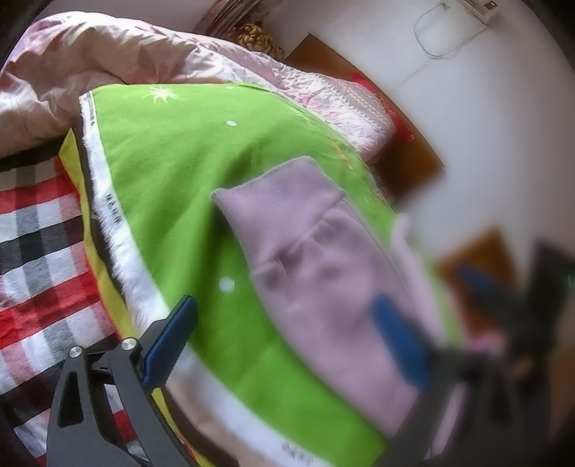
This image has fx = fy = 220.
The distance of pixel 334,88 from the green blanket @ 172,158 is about 124.4 centimetres.
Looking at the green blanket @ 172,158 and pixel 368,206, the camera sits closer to the green blanket @ 172,158.
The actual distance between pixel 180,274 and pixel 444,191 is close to 169.5 centimetres.
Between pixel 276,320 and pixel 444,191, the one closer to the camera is pixel 276,320.
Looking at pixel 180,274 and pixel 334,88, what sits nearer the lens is pixel 180,274.
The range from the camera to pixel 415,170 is 130.8 centimetres.
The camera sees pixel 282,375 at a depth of 10.9 centimetres.
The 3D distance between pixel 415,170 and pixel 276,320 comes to 157.4 centimetres.
